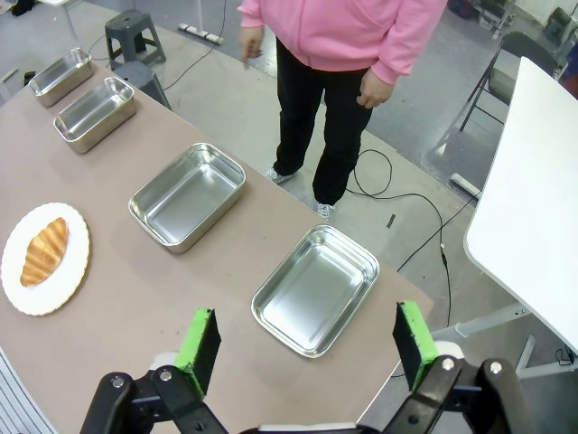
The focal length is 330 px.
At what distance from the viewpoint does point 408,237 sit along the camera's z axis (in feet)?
5.250

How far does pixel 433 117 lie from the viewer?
206.5 centimetres

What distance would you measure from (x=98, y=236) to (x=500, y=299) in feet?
5.920

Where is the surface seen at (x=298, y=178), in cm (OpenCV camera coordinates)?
(4.6, -23.4, 168.3)

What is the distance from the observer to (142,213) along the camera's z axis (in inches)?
20.97

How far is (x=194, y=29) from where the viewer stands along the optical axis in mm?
2263

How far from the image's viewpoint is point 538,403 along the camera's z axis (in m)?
1.207

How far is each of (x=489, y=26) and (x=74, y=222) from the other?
15.027 feet

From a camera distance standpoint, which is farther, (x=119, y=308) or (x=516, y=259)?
(x=516, y=259)

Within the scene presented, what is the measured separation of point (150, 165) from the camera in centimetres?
60.0

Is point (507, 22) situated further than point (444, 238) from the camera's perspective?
Yes

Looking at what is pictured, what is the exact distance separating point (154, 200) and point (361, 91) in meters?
0.624

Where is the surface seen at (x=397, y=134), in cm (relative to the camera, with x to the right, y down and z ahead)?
(68.5, -56.5, 193.8)

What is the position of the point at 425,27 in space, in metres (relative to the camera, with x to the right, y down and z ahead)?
(0.311, -0.447, 0.605)

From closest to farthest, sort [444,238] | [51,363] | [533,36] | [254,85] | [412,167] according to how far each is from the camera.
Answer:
[51,363], [444,238], [412,167], [254,85], [533,36]

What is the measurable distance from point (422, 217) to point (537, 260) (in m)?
1.091

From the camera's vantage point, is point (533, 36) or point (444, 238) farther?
point (533, 36)

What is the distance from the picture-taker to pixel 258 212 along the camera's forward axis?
572mm

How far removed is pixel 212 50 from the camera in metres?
2.202

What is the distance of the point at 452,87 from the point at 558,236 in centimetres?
210.2

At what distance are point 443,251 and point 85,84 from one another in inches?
66.98

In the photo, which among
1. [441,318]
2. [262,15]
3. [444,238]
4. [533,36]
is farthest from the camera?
[533,36]

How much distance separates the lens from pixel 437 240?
1.604 m
